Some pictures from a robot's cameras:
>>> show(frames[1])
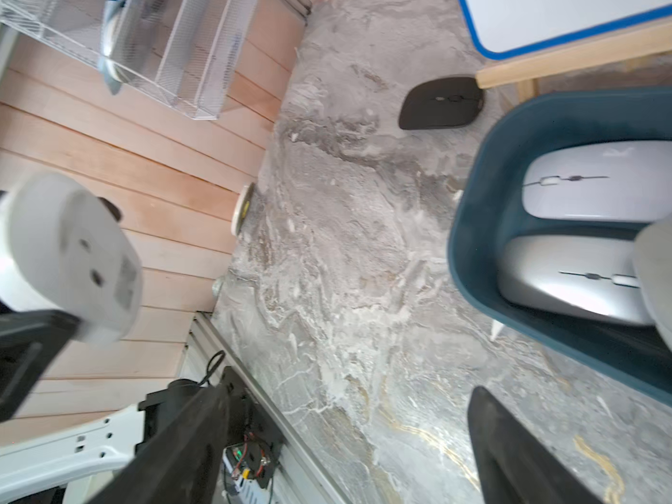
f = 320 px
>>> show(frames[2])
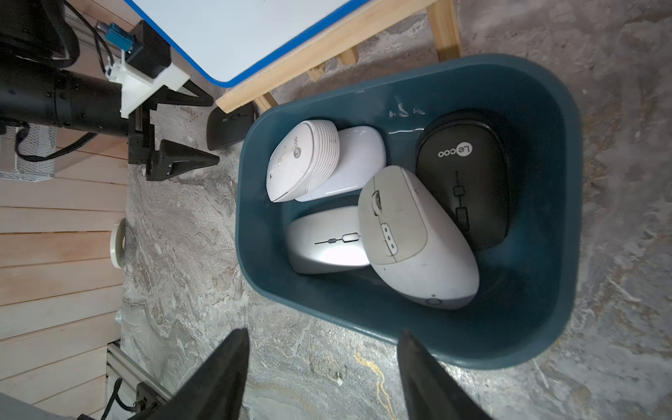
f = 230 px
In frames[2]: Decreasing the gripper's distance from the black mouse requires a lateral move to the right.
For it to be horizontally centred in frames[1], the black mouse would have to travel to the left.
